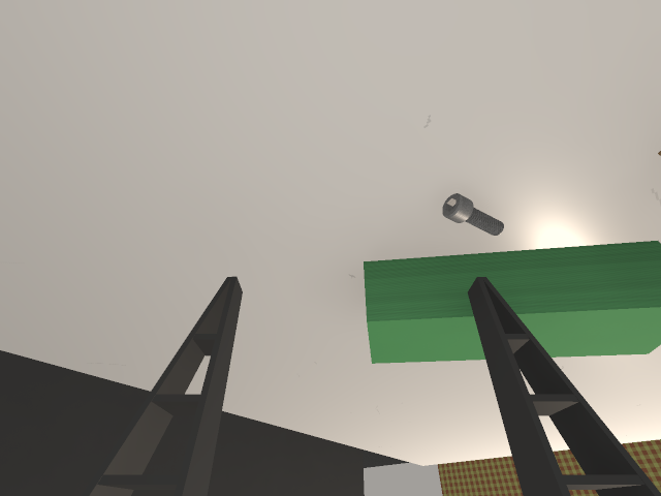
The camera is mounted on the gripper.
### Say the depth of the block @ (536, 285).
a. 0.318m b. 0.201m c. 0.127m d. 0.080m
c

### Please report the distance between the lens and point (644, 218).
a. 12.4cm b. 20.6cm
a

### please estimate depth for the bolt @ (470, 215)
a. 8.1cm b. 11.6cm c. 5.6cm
b

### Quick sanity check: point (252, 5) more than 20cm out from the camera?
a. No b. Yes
a

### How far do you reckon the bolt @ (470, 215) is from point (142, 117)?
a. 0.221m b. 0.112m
b

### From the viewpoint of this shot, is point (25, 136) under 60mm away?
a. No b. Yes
a

